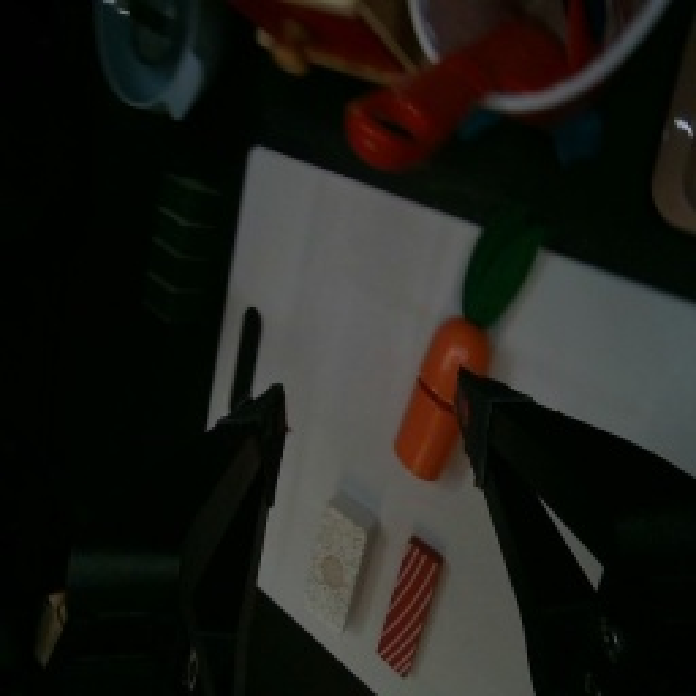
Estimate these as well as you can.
> Is pixel x=428, y=509 nearer to the point the photo was taken from than pixel x=569, y=270? Reply YES or NO.
NO
> Find a toy carrot and give the pixel.
x=436, y=398
> What depth does the camera see pixel x=338, y=362 at?
about 32.9 cm
